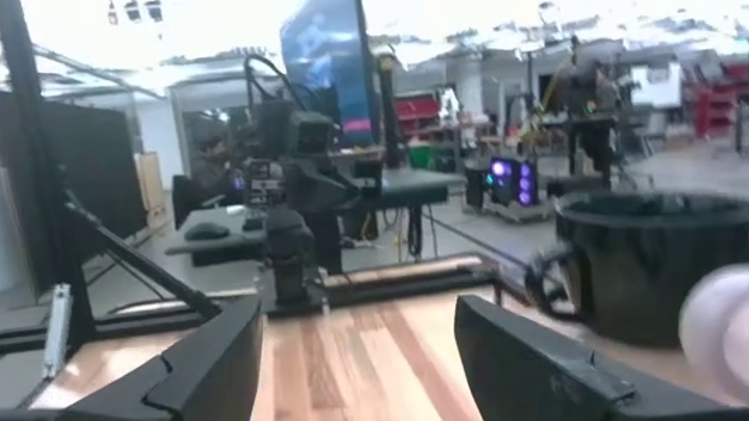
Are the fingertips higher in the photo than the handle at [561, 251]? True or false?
false
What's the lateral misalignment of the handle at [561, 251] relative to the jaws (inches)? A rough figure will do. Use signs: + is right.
+6
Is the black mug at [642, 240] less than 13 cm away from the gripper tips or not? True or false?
false
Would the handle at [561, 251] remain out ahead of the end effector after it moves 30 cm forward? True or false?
false
